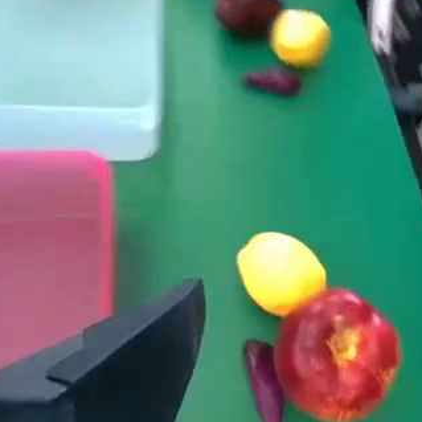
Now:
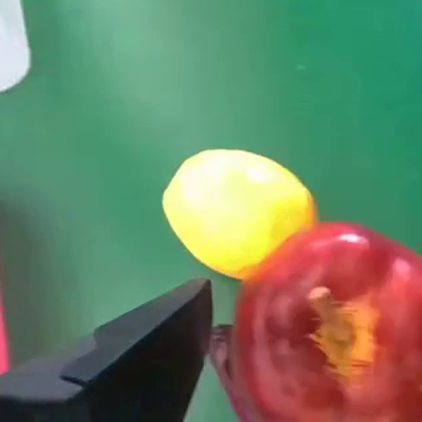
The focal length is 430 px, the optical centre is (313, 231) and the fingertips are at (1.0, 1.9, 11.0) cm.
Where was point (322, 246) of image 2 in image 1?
[337, 298]
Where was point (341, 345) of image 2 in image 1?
[339, 351]
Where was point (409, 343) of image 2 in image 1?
[374, 356]
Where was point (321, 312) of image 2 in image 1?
[337, 328]
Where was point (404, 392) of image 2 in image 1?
[367, 379]
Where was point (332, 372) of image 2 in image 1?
[334, 362]
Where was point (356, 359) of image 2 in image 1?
[346, 358]
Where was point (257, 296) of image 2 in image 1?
[299, 317]
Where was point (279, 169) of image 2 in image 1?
[309, 252]
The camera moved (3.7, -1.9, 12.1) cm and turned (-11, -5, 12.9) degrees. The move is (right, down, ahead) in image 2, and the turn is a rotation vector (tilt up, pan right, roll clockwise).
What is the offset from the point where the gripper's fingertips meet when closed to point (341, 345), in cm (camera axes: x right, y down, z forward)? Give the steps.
In image 1: (339, 351)
Lens distortion: small
Without the rotation = (339, 351) rotated by (11, 5, -12.9) degrees = (392, 254)
Shift in y = 254 - 345 = -91 px
Pixels from centre = 254 - 231 = 23 px
Depth = (focal length * move down - pixels from centre * move ahead) / shift = (430 * (-1.9) - 23 * 12.1) / (-91) = (-817 - 278.3) / (-91) = -1095.3 / (-91) = 12.0 cm
Right of the camera = (x - centre x) * depth / focal length = (341 - 313) * 12.0 / 430 = 0.8 cm
Down from the camera = (y - centre y) * depth / focal length = (345 - 231) * 12.0 / 430 = 3.2 cm
From the fingertips = (right, down, depth) - fingertips = (0.8, 3.2, 12.0) - (1.0, 1.9, 11.0) = (-0.2, 1.3, 1.0) cm
Between the fingers? maybe
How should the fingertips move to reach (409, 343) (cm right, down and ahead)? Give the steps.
In image 1: (374, 356)
Lens distortion: small
Without the rotation = (374, 356) rotated by (11, 5, -12.9) degrees = (427, 252)
Shift in y = 252 - 343 = -91 px
Pixels from centre = 252 - 231 = 21 px
Depth = (focal length * move down - pixels from centre * move ahead) / shift = (430 * (-1.9) - 21 * 12.1) / (-91) = (-817 - 254.1) / (-91) = -1071.1 / (-91) = 11.8 cm
Right of the camera = (x - centre x) * depth / focal length = (409 - 313) * 11.8 / 430 = 2.6 cm
Down from the camera = (y - centre y) * depth / focal length = (343 - 231) * 11.8 / 430 = 3.1 cm
From the fingertips = (right, down, depth) - fingertips = (2.6, 3.1, 11.8) - (1.0, 1.9, 11.0) = (1.6, 1.2, 0.8) cm
Between the fingers? maybe
